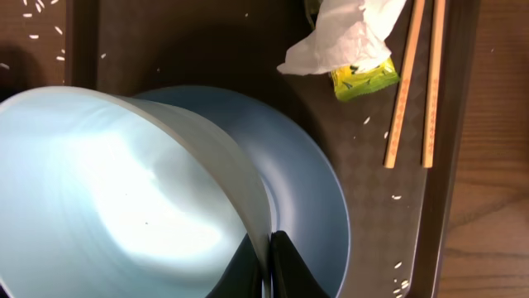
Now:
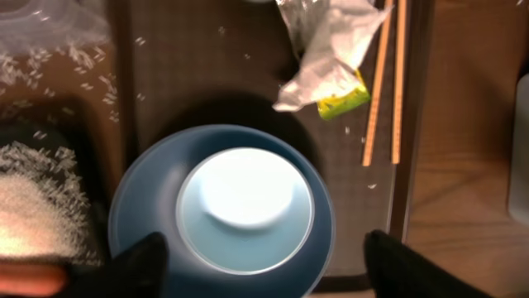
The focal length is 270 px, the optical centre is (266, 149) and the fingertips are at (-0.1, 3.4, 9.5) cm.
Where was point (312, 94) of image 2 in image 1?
[328, 63]
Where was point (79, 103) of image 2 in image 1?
[21, 56]
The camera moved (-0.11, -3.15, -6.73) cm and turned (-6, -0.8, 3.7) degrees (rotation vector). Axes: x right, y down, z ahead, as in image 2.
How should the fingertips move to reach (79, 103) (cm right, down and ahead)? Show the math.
In image 1: (21, 56)
Lens distortion: small
With the camera's turn undone = (21, 56) rotated by (6, 0.8, -3.7) degrees = (12, 41)
Shift in x = 12 - 79 = -67 px
Pixels from centre = 12 - 266 = -254 px
Depth = (focal length × move right - pixels from centre × move ahead) / shift = (270 × (-0.11) - (-254) × (-6.73)) / (-67) = (-29.7 - 1709.42) / (-67) = -1739.12 / (-67) = 26.0 cm
Right of the camera ≈ -18.3 cm
Down from the camera ≈ -4.5 cm
From the fingertips = (right, down, depth) - fingertips = (-18.3, -4.5, 26.0) - (-0.1, 3.4, 9.5) = (-18.2, -7.9, 16.5) cm
Between the fingers? no
